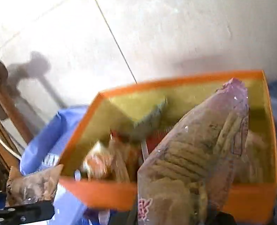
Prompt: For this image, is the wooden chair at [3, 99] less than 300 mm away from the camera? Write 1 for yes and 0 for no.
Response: 0

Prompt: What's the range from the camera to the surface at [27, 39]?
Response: 52.2 cm

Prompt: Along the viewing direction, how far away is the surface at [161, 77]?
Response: 48.2 cm

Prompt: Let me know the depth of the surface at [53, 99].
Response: 67.7 cm

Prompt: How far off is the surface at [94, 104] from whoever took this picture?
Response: 44.3 cm

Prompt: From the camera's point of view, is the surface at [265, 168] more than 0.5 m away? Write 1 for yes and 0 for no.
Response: 0

